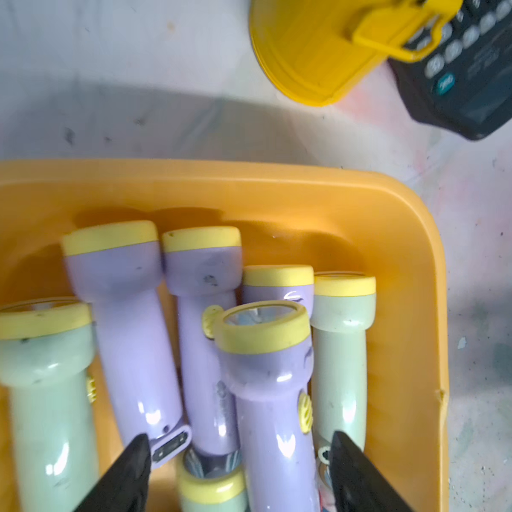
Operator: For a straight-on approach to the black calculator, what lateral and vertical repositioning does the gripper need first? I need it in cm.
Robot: Right: 19.2 centimetres / up: 12.1 centimetres.
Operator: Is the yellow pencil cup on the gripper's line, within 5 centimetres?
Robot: No.
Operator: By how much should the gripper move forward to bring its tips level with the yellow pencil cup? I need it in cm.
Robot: Around 12.6 centimetres.
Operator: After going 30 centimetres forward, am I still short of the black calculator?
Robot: No.
